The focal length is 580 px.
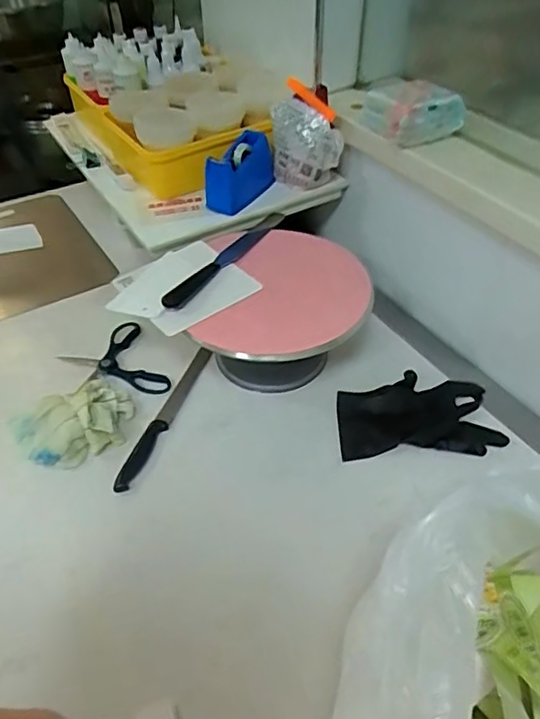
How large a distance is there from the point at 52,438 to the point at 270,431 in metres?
0.297

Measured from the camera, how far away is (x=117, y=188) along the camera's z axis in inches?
40.67

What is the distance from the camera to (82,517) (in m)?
0.747

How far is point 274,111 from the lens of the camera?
3.175ft

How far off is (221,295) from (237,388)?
146mm

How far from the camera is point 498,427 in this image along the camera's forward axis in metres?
0.825

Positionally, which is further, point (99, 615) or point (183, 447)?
point (183, 447)

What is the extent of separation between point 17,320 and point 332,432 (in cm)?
59.4

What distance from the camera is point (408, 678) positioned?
0.386m

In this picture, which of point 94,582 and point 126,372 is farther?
point 126,372

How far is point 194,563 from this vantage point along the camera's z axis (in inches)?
28.34

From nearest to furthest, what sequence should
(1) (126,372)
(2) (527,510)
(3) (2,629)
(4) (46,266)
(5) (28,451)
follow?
(2) (527,510) < (3) (2,629) < (5) (28,451) < (1) (126,372) < (4) (46,266)

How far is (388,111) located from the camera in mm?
871

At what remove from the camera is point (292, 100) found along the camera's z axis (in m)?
0.966

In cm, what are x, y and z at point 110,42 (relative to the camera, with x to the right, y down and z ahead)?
(-29.9, -59.5, 108.4)

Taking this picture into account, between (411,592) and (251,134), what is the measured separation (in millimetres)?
765

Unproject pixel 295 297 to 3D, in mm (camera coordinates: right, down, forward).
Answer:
(36, -86, 807)

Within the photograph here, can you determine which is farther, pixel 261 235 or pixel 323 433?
pixel 261 235

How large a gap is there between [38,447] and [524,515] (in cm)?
60.7

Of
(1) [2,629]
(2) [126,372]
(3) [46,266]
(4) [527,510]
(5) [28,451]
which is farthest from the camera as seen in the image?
(3) [46,266]

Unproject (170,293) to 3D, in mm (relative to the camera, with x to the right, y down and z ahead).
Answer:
(-135, -90, 787)

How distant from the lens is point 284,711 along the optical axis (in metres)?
0.603

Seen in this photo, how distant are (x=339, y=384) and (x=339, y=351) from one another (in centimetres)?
6.6
